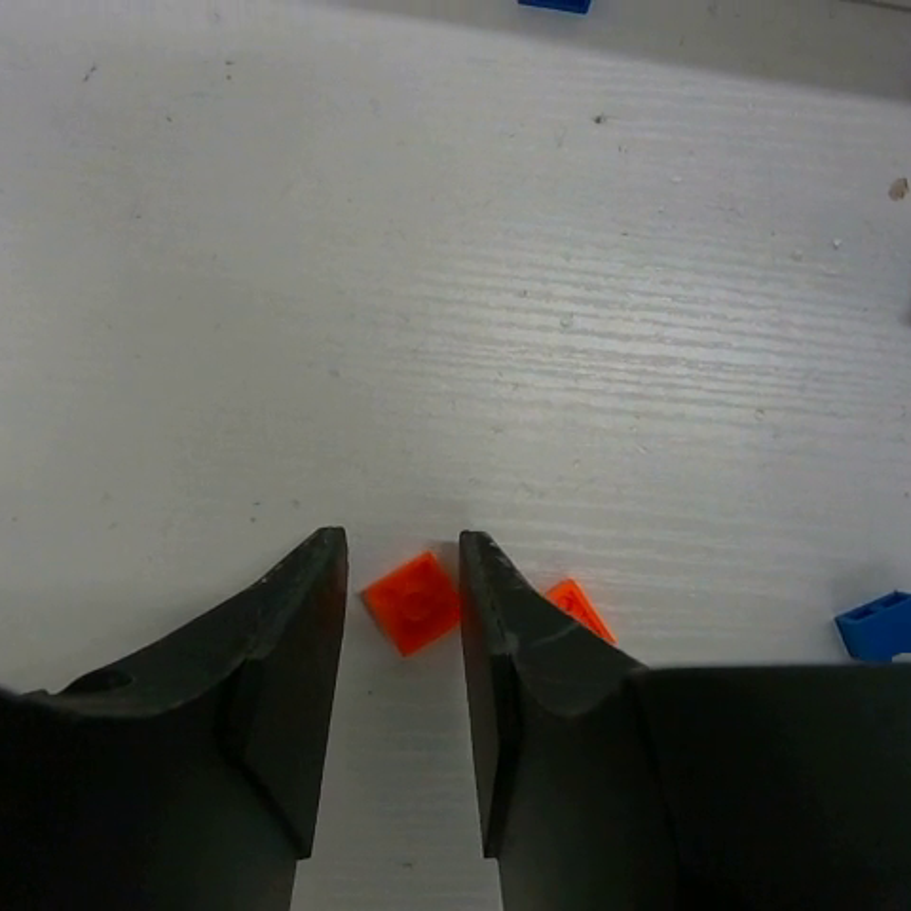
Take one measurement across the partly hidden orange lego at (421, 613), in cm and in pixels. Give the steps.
Real span ≈ 1.6 cm
Endpoints: (395, 570), (436, 638)
Span in the image = √((436 - 395)² + (638 - 570)²) = 79 px
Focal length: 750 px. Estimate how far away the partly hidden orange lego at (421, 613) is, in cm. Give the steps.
Depth = focal length × real span / span in the image = 750 × 1.6 / 79 = 15.2 cm
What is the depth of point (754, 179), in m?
0.165
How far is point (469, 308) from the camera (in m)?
0.159
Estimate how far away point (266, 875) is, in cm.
8.3
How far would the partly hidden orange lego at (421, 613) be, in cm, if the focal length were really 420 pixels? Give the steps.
Depth = focal length × real span / span in the image = 420 × 1.6 / 79 = 8.5 cm
